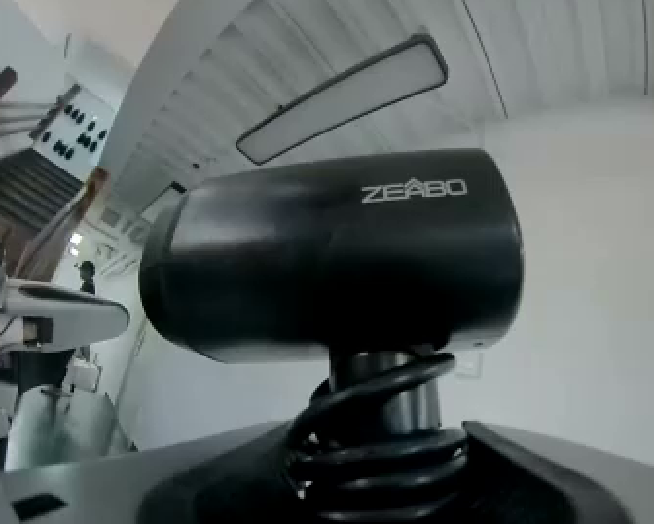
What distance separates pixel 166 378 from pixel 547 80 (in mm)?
3545

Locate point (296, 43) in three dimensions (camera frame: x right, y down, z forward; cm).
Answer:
(-19.3, -111.0, 135.5)

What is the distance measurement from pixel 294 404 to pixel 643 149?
6.206ft

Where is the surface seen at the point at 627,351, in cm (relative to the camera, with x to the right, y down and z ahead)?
(83.1, 24.5, 53.5)

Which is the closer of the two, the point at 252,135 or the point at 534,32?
the point at 534,32

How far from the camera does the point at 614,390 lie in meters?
0.520

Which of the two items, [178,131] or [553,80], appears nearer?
[553,80]

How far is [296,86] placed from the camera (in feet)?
5.245

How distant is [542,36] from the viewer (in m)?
0.876

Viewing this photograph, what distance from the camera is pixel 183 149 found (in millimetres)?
2431

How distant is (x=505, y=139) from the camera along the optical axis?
1209mm

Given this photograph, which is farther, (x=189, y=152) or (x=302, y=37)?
(x=189, y=152)

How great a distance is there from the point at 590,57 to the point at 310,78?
1397 mm

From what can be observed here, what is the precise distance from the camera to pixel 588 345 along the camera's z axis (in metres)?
0.625

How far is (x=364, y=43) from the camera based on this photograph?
49.15 inches

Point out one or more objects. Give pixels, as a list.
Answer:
- barrel [333,262]

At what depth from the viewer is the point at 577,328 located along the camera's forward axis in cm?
67.2

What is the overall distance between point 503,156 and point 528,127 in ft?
0.731
